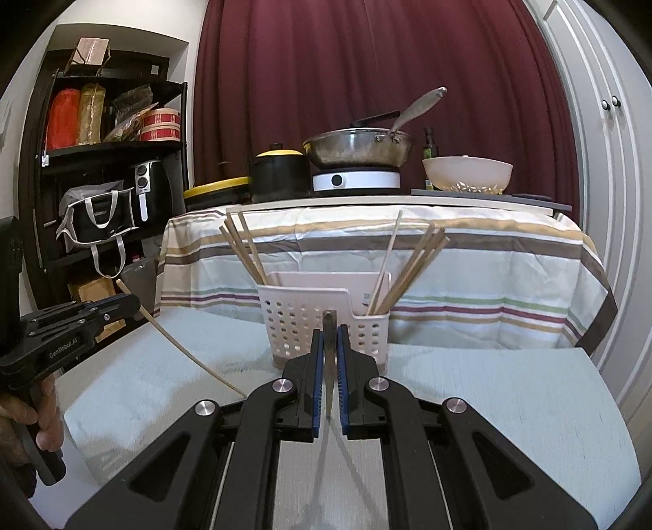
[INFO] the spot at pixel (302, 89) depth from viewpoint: 0.920 m
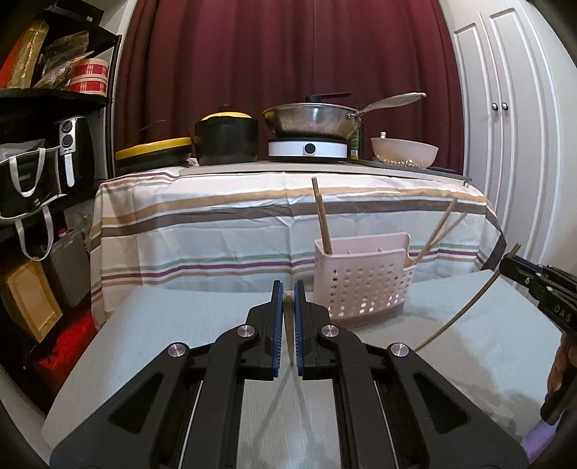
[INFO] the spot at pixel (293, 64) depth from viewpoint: 0.835 m
